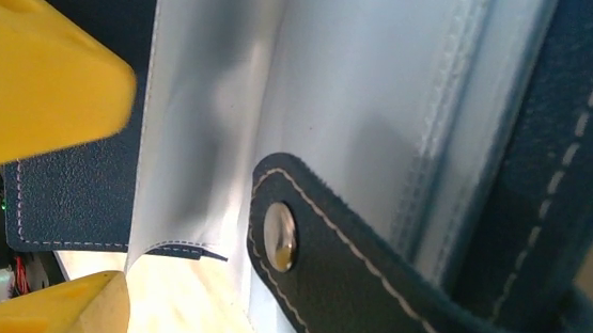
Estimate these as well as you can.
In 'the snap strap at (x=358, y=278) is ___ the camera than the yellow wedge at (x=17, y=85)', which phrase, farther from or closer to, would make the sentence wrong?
farther from
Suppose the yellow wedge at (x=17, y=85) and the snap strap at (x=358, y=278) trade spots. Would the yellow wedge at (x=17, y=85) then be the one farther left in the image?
no
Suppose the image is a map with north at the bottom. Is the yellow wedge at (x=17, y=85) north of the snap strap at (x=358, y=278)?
no
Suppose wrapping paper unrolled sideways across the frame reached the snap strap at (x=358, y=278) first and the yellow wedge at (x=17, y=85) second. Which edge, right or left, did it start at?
right
